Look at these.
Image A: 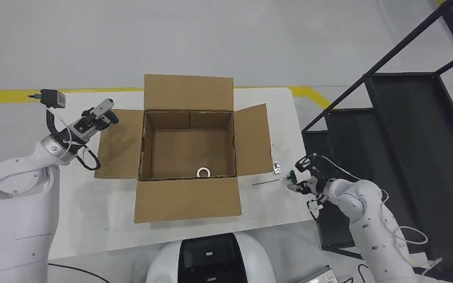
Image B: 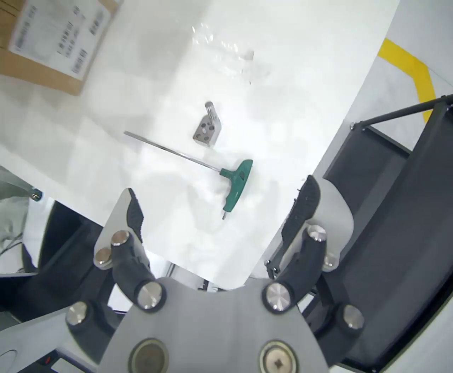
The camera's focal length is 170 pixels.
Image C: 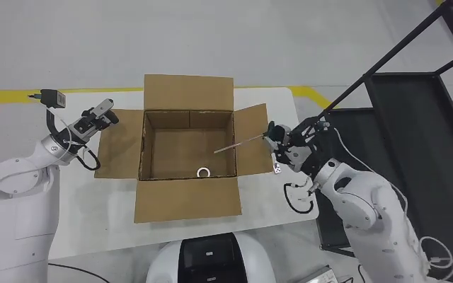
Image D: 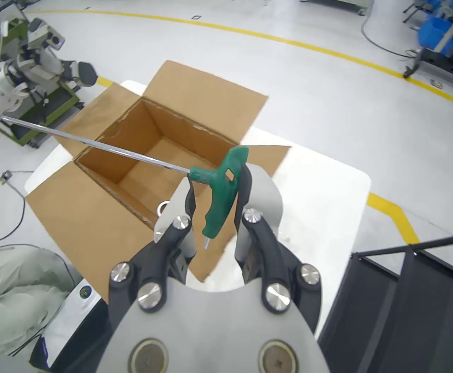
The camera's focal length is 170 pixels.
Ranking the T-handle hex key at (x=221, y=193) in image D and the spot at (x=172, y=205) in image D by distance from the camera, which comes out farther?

Farther: the T-handle hex key at (x=221, y=193) in image D

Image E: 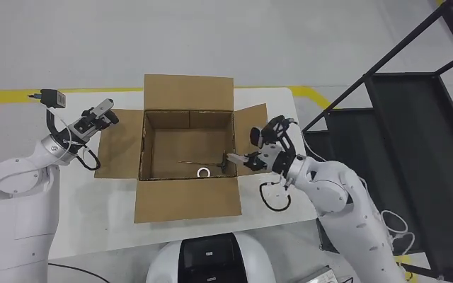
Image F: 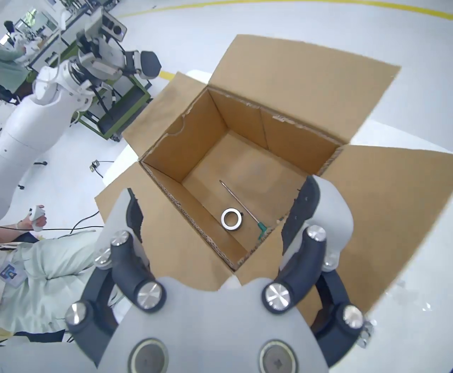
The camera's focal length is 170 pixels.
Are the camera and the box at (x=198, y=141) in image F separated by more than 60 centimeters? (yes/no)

no

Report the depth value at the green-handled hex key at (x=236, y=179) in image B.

22.3 centimeters from the camera.

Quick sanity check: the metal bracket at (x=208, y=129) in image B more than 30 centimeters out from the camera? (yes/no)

no

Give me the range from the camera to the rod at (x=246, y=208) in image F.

The rod at (x=246, y=208) in image F sits about 39.7 centimeters away.

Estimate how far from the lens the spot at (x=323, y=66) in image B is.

Estimated at 20.2 centimeters.

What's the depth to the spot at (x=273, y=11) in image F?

The camera is 164.0 centimeters from the spot at (x=273, y=11) in image F.

